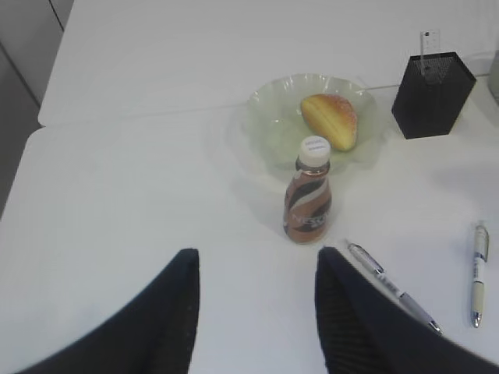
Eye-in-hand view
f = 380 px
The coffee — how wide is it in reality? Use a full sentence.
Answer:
To fit around the coffee, the fingers should spread 4.8 centimetres.
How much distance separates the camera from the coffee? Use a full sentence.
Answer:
Along the camera's viewing axis, the coffee is 42.9 centimetres out.
